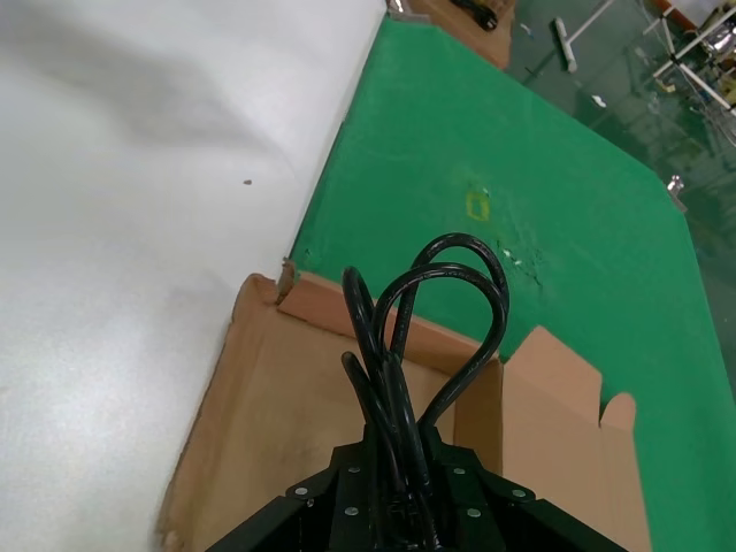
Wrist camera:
1. depth of the point at (715, 139)
The depth of the point at (715, 139) is 366.1 cm.
2. depth of the box floor at (276, 401)
The depth of the box floor at (276, 401) is 31.3 cm.
3. depth of the point at (549, 212)
The depth of the point at (549, 212) is 57.6 cm.
4. depth of the point at (635, 323)
The depth of the point at (635, 323) is 55.9 cm.
